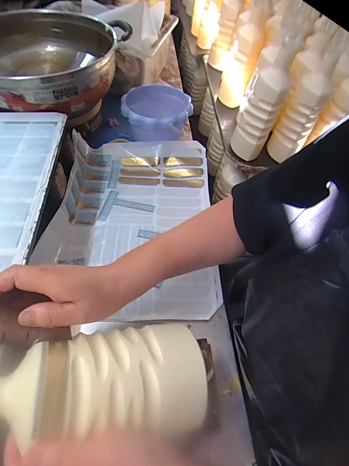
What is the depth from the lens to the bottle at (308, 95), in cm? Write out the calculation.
Edges: (345, 30), (275, 162)
Physical size across the line of sight ≈ 32.1 cm
Size in pixels = √((345 − 275)² + (162 − 30)²) = 149 px
Focal length ≈ 260 px
Distance = focal length × physical size ÷ size in pixels = 260 × 32.1 ÷ 149 = 56.0 cm
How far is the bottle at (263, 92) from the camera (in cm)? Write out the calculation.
Edges: (299, 25), (238, 158)
Physical size across the line of sight ≈ 30.8 cm
Size in pixels = √((299 − 238)² + (158 − 25)²) = 146 px
Distance = focal length × physical size ÷ size in pixels = 260 × 30.8 ÷ 146 = 54.8 cm
